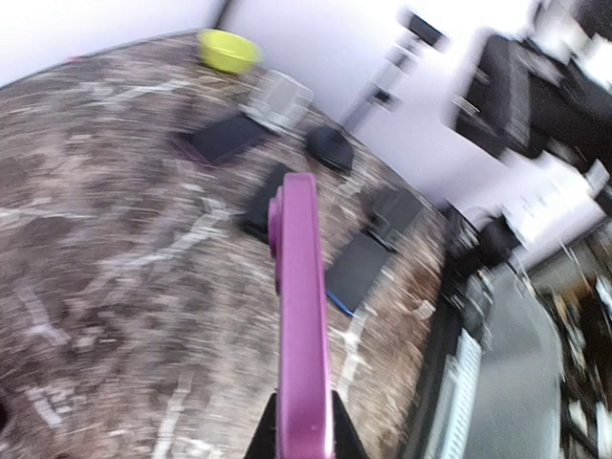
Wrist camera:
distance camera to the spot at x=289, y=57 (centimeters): 70
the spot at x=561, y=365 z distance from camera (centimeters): 63
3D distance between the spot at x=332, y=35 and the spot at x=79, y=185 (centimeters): 59
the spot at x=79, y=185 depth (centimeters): 31
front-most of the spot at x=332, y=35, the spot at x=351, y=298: spot at x=351, y=298
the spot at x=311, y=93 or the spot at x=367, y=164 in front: spot at x=367, y=164
